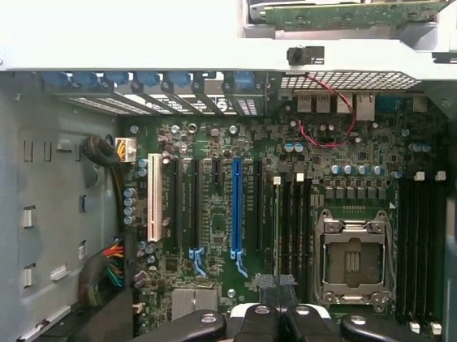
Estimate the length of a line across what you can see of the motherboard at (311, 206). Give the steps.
Physical span ≈ 30.8 cm
Edge pixels: (126, 216), (433, 201)
Apparent span = √((433 - 126)² + (216 - 201)²) = 307 px
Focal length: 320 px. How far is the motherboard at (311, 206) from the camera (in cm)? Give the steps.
Depth = focal length · physical span / apparent span = 320 · 30.8 / 307 = 32.1 cm
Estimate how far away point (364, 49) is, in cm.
16.8
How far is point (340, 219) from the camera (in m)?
0.321
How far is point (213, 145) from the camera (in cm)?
32.4
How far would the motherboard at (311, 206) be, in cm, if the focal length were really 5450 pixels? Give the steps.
Depth = focal length · physical span / apparent span = 5450 · 30.8 / 307 = 546.8 cm
